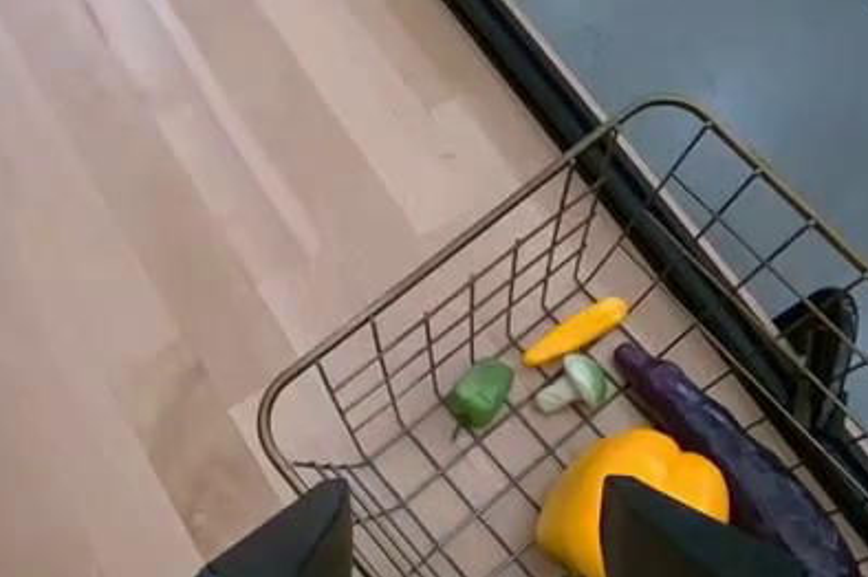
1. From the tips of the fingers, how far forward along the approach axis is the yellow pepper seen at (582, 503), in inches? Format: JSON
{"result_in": 6.8}
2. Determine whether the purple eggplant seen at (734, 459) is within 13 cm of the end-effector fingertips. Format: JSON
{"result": false}
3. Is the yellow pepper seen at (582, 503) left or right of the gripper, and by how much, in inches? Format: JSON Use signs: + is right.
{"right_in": 2.7}
